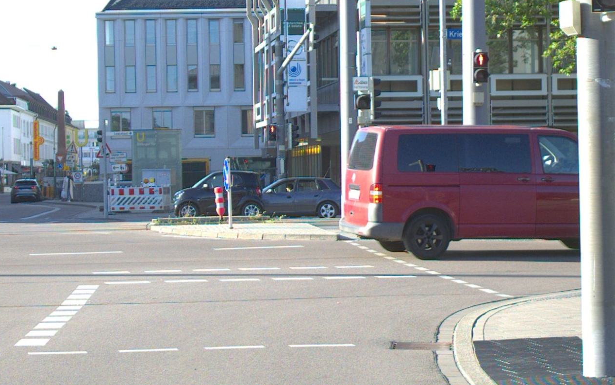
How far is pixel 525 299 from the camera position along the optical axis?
18.3 m

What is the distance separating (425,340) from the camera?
14022 mm

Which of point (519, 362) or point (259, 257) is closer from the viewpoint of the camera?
point (519, 362)

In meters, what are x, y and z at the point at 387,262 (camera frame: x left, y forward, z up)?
(-1.16, 24.20, -1.00)

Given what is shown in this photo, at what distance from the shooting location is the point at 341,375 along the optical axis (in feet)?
38.8

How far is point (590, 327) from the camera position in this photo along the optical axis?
14884 millimetres

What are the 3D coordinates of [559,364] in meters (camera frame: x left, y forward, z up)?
(-1.86, 12.34, -1.26)

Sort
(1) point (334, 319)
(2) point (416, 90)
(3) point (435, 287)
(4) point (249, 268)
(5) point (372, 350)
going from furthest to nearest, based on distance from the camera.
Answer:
(2) point (416, 90) > (4) point (249, 268) > (3) point (435, 287) > (1) point (334, 319) > (5) point (372, 350)

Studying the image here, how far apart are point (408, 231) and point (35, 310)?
8.45 m

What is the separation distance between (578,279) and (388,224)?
393 centimetres

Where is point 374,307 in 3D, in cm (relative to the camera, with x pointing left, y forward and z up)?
(-70, 1730, -119)

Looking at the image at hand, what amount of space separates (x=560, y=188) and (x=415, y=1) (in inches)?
1637

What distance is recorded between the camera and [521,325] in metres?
15.2

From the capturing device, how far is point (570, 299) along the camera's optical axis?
1807 centimetres

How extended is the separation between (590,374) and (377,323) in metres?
3.93

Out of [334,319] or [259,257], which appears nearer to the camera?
[334,319]

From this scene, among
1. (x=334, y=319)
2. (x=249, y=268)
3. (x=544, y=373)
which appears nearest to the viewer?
(x=544, y=373)

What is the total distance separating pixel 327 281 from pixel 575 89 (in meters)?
47.2

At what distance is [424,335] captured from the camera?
14432mm

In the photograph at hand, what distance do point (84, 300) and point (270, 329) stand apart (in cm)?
405

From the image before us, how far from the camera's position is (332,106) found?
66981 mm

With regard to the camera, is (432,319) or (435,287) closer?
(432,319)

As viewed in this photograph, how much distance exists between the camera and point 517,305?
17519 mm
